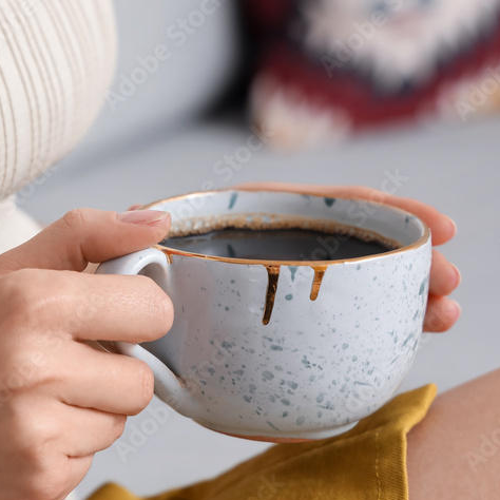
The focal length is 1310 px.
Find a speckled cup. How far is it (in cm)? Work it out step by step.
Location: (284, 316)
Edge pixels: (113, 345), (426, 297)
Apparent size = √((426 − 113)² + (345 − 297)²) = 317 px
Physical size ≈ 11.5 cm
Depth = focal length × physical size / apparent size = 1310 × 11.5 / 317 = 47.5 cm
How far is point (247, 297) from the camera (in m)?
0.47
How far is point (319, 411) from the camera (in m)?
0.48
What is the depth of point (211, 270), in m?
0.47
